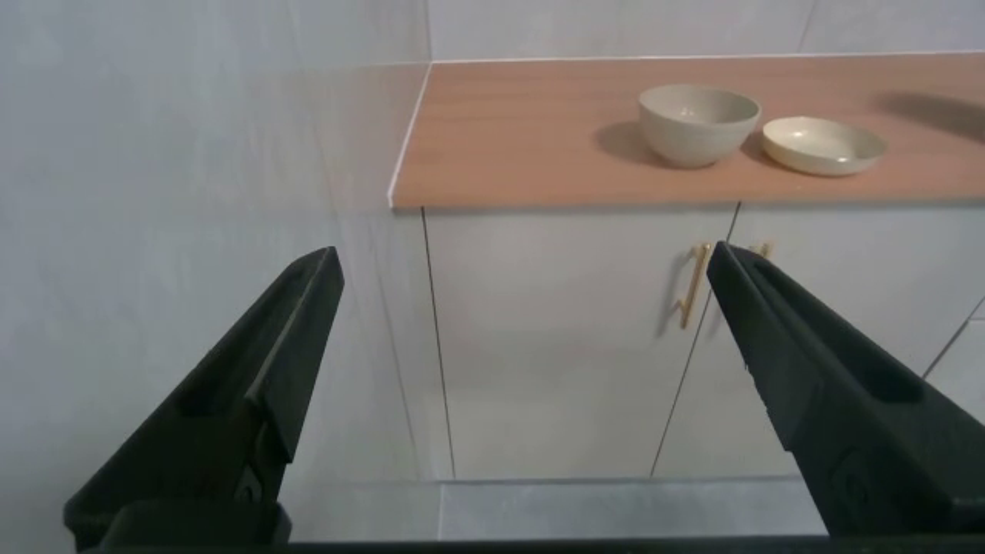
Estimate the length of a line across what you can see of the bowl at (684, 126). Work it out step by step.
True span ~ 12.2 cm
Endpoints: (641, 126), (753, 126)
Apparent span = 753 - 641 = 112 px
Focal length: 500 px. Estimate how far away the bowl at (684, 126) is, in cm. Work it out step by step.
Depth = focal length * true span / apparent span = 500 * 12.2 / 112 = 54.5 cm
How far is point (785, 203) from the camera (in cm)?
60.0
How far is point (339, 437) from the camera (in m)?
0.394
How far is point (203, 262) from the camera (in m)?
0.211
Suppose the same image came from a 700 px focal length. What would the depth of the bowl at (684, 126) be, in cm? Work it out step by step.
Depth = focal length * true span / apparent span = 700 * 12.2 / 112 = 76.2 cm
